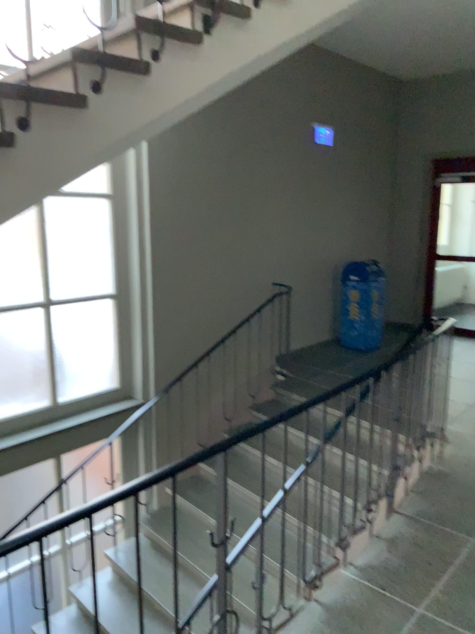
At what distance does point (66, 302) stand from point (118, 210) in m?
0.91

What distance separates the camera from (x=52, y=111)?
1.97m

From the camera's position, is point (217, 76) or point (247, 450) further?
point (247, 450)

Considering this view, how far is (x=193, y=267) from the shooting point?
4.90 m

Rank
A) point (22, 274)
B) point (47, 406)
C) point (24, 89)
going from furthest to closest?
point (47, 406) > point (22, 274) > point (24, 89)

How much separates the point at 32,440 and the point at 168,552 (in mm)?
1355

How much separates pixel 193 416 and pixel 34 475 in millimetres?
1485

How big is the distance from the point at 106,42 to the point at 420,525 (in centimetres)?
278

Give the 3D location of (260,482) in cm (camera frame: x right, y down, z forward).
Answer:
(19, 140, 428)

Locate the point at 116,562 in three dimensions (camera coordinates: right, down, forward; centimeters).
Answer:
(-96, 202, 422)

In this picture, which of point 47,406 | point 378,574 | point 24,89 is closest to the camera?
point 24,89

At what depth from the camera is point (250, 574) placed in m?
3.50

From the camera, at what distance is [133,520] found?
14.3ft

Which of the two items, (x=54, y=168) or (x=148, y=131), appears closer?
(x=54, y=168)

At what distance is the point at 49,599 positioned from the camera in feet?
13.6

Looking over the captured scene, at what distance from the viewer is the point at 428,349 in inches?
141

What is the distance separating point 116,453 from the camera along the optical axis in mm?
4605

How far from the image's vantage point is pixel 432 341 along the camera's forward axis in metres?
3.60

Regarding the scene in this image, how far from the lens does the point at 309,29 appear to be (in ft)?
8.55

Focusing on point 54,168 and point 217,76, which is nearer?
point 54,168

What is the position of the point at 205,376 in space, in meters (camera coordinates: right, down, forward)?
(-0.29, 0.61, 4.85)

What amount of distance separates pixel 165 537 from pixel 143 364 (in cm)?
148

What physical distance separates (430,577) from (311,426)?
220 cm
